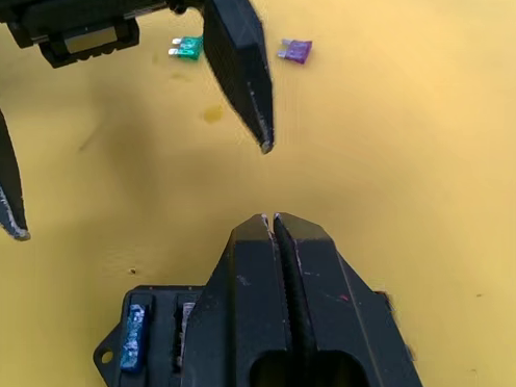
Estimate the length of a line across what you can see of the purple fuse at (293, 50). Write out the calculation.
True size ~ 1.9 cm
Edges: (278, 50), (310, 52)
Size in the image = sqrt((310 - 278)**2 + (52 - 50)**2) = 32 px
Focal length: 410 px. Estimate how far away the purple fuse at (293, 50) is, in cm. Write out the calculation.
Depth = focal length * true size / size in the image = 410 * 1.9 / 32 = 24.3 cm
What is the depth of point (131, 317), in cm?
12.8
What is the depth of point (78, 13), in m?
0.137
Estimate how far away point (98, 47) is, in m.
0.154
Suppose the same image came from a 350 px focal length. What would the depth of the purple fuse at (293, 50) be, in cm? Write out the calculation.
Depth = focal length * true size / size in the image = 350 * 1.9 / 32 = 20.8 cm
